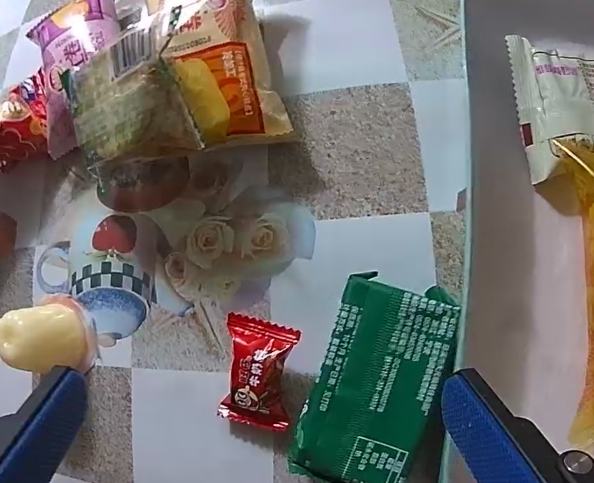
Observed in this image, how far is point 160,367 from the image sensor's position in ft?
0.567

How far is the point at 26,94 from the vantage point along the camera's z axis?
21.2cm

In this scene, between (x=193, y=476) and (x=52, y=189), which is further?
(x=52, y=189)

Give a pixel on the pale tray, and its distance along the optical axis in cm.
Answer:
(484, 45), 16.8 cm

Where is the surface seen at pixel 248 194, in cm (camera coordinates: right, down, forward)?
(-2.1, -2.0, 18.2)

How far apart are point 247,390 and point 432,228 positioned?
9.3cm

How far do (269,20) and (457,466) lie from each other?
0.724ft

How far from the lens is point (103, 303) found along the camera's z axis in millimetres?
185

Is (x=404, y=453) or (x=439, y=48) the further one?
(x=439, y=48)

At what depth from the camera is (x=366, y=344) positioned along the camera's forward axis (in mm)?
136

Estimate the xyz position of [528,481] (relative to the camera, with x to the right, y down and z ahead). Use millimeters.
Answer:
(45, 45, 64)

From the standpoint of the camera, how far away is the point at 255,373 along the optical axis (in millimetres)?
148

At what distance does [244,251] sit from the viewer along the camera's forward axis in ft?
0.578

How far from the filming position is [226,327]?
171 mm

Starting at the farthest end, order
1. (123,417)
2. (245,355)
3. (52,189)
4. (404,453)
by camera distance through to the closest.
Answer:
(52,189), (123,417), (245,355), (404,453)

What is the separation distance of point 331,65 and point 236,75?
0.049 metres

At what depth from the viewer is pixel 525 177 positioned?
156 mm

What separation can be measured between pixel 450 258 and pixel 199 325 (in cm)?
10.5
